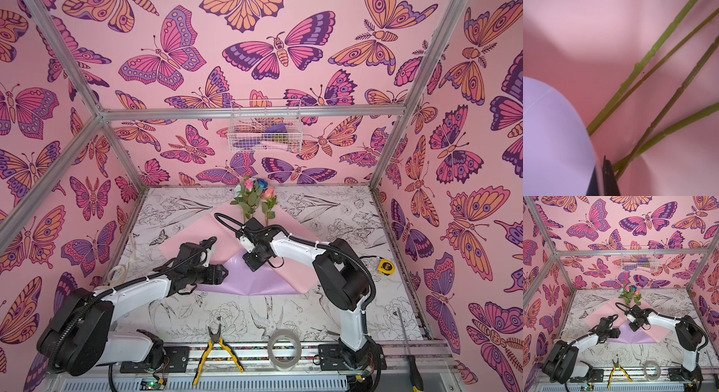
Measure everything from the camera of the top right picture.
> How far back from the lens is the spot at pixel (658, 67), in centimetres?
about 12.2 cm
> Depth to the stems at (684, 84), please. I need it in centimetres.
about 12.5 cm
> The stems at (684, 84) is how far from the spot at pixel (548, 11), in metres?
about 0.136 m
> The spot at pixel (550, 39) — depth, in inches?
about 4.5 in
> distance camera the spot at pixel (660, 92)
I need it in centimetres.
about 12.6 cm
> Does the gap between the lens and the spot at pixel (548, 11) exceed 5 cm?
yes
